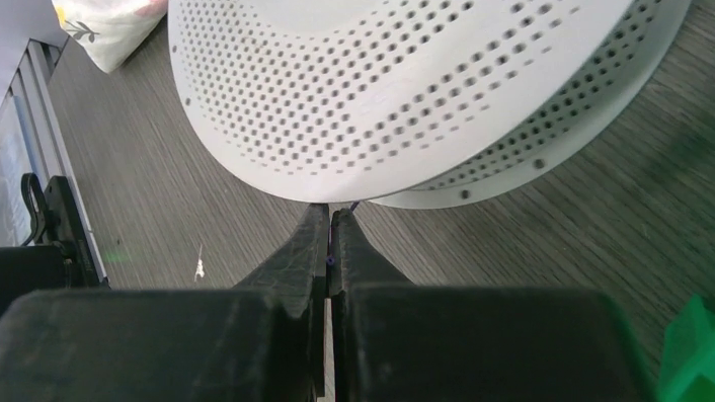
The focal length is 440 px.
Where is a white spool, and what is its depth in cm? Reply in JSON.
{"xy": [365, 72], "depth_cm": 12.9}
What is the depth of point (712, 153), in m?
0.131
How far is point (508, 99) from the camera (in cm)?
10.5
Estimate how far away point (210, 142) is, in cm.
16.5
